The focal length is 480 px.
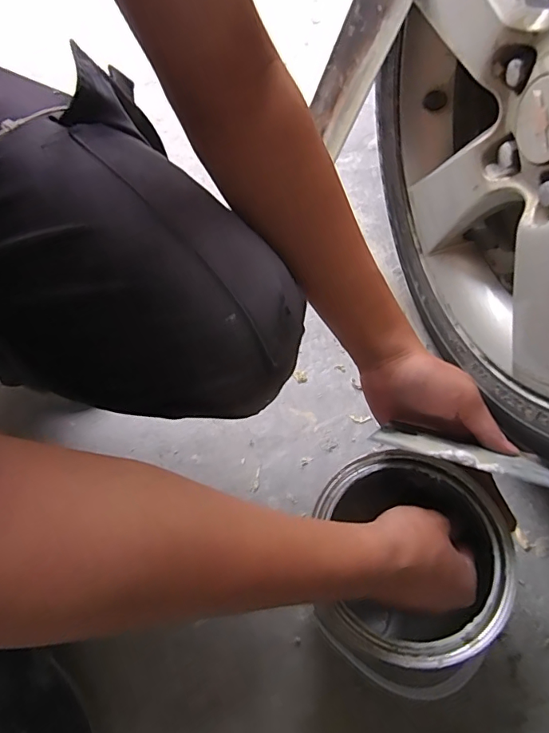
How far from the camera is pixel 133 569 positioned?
0.21 m

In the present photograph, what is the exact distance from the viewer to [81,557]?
0.20 meters

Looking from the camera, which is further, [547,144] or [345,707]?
[345,707]

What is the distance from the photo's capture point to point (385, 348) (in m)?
0.39

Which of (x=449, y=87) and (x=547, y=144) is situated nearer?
(x=547, y=144)

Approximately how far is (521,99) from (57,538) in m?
0.44

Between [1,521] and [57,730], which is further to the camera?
[57,730]

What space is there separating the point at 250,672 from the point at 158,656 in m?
0.09

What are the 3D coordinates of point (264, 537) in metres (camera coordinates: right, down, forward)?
(-0.005, 0.093, 0.261)

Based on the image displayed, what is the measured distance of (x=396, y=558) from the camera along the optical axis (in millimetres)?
301

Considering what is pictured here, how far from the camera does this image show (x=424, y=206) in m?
0.55

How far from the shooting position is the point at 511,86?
390 mm

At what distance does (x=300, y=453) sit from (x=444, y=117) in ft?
1.33

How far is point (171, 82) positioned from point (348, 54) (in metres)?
0.28

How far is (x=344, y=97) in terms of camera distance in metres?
0.54

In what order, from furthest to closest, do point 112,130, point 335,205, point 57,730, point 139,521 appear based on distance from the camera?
point 57,730, point 335,205, point 112,130, point 139,521

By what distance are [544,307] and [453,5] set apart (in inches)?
10.74

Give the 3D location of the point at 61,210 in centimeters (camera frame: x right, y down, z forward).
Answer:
(-13.3, -9.7, 29.7)

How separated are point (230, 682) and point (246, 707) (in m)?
0.03

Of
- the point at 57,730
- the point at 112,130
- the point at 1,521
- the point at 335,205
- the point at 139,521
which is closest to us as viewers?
the point at 1,521

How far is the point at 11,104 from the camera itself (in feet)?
1.07

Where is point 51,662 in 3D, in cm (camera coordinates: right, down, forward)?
(-21.0, 27.8, 44.9)

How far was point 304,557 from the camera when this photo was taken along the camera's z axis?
268 mm
